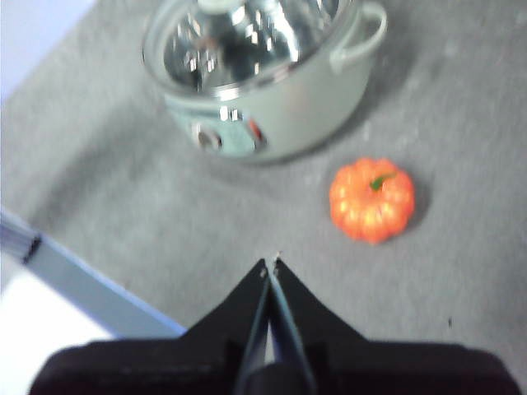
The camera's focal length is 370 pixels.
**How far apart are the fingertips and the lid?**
roughly 432 mm

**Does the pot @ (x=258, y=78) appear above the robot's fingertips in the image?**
yes

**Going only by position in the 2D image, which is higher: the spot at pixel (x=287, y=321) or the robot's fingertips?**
the robot's fingertips

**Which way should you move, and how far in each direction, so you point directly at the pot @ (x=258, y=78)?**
9 mm to the left, 50 mm up

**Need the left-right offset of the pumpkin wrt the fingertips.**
95 mm to the right

